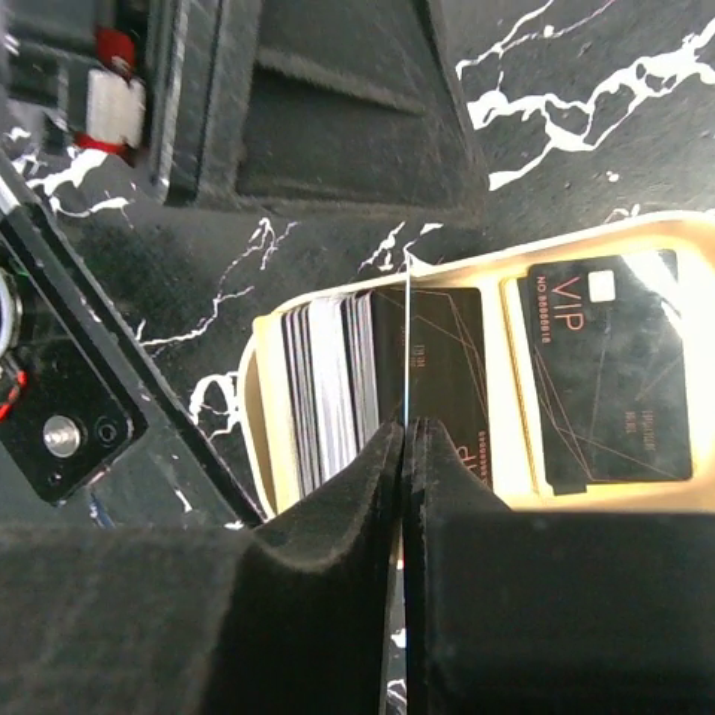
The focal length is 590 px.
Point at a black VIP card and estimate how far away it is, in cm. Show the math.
Location: (602, 316)
Edges: (595, 257), (621, 481)
Apparent size = √((621 - 595)² + (481 - 257)²) = 226 px
Physical size ≈ 8.4 cm
Distance = focal length × physical size / apparent size = 590 × 8.4 / 226 = 21.9 cm
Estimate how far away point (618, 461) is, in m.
0.220
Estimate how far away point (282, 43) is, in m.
0.098
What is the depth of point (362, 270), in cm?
24.5
